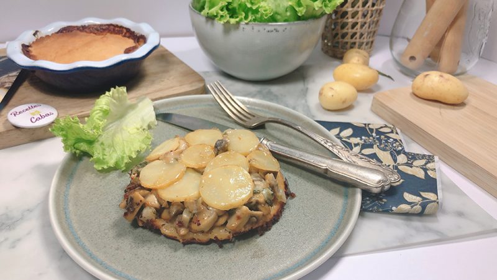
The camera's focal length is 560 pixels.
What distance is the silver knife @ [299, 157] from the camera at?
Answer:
49.4 centimeters.
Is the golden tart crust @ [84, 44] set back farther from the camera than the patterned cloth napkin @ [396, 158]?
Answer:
Yes.
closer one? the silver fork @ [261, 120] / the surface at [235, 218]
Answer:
The surface at [235, 218].
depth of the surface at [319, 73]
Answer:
74.0 centimeters.
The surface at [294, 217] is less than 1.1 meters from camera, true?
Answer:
Yes.
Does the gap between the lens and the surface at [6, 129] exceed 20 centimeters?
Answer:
Yes.
